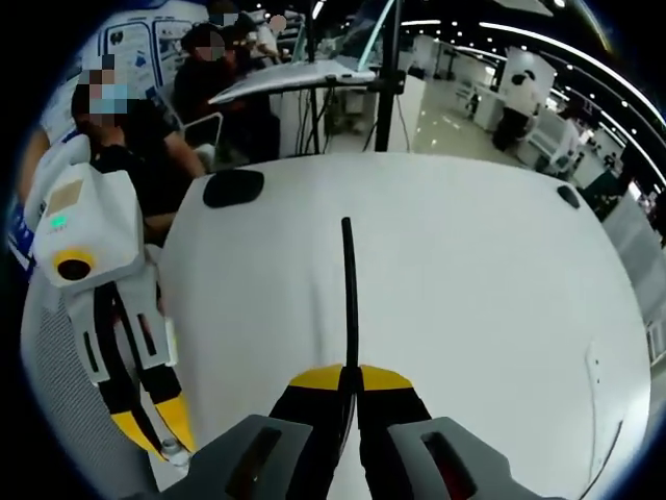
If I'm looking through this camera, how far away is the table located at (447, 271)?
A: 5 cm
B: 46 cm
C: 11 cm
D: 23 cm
D
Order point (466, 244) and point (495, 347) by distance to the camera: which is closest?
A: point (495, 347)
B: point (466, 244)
A
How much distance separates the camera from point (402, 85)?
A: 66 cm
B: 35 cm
B
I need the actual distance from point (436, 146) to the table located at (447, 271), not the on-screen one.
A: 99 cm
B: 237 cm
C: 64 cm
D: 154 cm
B
